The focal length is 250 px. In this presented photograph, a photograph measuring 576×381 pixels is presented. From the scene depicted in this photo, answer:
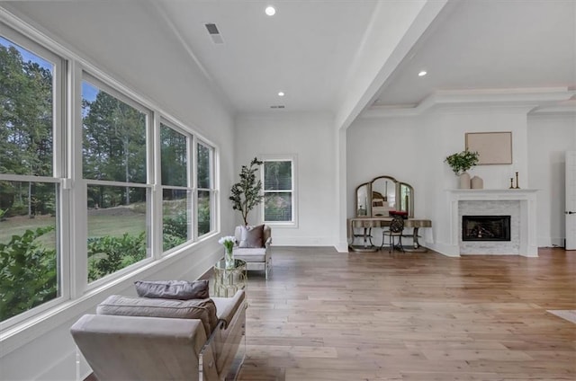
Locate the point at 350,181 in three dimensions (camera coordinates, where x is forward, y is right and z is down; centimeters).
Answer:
(664, 168, -23)

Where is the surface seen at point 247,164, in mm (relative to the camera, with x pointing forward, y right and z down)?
(6719, -1110, -695)

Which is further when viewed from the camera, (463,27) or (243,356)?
(463,27)

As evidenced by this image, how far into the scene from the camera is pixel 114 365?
1.30 metres

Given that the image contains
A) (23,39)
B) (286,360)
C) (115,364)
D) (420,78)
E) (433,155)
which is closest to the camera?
(115,364)

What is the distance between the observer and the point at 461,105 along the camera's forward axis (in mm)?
5594

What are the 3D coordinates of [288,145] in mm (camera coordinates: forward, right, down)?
(6668, 12, -1222)

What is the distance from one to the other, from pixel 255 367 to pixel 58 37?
9.17 ft

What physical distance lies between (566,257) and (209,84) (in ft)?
26.9

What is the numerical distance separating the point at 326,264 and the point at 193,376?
3890 millimetres

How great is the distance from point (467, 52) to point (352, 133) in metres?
3.04

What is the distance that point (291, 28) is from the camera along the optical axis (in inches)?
123

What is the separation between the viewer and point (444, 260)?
525 cm

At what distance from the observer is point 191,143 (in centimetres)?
418

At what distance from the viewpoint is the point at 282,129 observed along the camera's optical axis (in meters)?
6.68

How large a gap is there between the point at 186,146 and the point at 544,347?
4.92 metres

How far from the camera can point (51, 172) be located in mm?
1727

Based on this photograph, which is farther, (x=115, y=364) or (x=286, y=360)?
(x=286, y=360)

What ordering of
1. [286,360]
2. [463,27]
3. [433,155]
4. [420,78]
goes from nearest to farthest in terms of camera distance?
[286,360] < [463,27] < [420,78] < [433,155]

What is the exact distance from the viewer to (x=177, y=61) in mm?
3359

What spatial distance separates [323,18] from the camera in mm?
2961

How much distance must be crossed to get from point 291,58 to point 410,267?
4.30 meters
